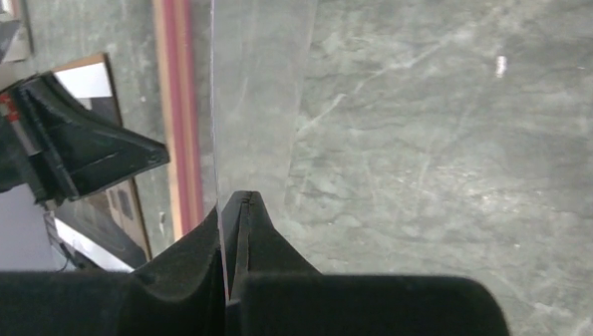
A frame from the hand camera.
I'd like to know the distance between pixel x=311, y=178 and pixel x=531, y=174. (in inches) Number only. 5.0
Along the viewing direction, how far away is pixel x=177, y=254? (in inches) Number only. 3.5
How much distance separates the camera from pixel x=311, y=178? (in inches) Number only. 11.0
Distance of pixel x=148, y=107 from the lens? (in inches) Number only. 16.1
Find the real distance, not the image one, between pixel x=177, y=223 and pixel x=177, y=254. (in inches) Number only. 12.2
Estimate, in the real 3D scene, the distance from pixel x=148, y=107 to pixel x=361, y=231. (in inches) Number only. 10.0
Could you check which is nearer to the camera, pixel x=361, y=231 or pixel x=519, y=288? pixel x=519, y=288
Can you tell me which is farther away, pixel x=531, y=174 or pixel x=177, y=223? pixel x=177, y=223
